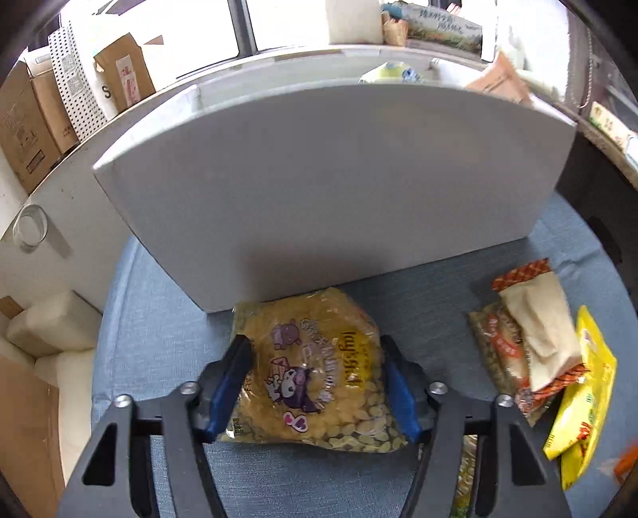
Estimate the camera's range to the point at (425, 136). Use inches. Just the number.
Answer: 3
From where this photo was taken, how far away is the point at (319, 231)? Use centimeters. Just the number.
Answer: 11
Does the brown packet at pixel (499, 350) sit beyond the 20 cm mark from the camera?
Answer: No.
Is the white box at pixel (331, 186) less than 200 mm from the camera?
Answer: Yes.
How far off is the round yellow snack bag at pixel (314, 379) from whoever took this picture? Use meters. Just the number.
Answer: 0.10
